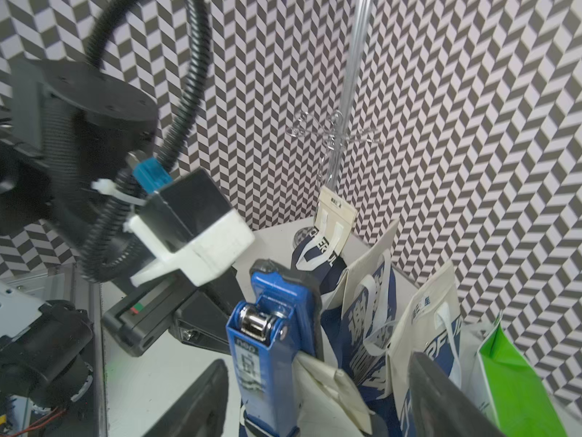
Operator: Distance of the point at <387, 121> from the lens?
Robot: 66.9 centimeters.
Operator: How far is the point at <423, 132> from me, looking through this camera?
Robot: 59.2 centimeters.
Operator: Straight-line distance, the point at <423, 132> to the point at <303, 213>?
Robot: 47.8 centimeters.
